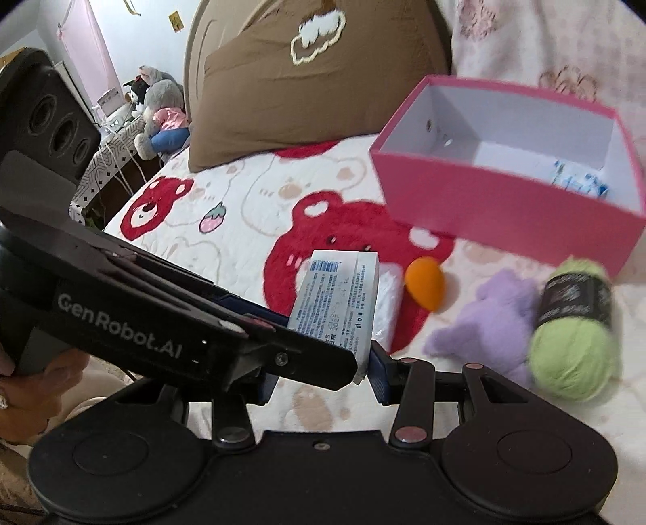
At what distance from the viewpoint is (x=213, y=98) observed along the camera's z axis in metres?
0.60

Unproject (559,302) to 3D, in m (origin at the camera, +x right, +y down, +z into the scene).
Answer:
(0.181, 0.017, 0.177)

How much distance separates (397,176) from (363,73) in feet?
0.84

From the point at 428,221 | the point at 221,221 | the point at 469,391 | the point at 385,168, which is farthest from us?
the point at 221,221

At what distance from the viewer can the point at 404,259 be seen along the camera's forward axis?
1.060ft

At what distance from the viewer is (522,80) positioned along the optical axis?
0.28 metres

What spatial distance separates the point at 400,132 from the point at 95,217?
1.24 m

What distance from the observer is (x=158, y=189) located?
2.268 feet

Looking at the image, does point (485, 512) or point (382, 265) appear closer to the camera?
point (485, 512)

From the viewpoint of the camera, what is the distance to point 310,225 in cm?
40.7

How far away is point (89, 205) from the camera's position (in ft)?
3.12

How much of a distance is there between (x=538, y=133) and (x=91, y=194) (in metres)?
1.41

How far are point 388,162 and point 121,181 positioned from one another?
1243 millimetres

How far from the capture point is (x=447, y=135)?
1.330 feet

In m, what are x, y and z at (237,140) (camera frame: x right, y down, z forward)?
(-0.179, -0.297, 0.581)

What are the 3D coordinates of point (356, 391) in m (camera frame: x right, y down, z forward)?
(0.032, 0.101, 0.259)

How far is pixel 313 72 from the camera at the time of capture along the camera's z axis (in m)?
0.44

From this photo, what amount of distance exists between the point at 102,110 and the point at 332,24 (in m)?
1.33

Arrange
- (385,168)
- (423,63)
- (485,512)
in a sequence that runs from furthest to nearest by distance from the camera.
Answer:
1. (423,63)
2. (385,168)
3. (485,512)

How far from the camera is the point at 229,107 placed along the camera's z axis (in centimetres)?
56.6

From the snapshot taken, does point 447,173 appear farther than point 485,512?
Yes

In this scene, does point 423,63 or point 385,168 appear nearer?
point 385,168

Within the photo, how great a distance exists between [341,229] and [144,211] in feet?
1.77
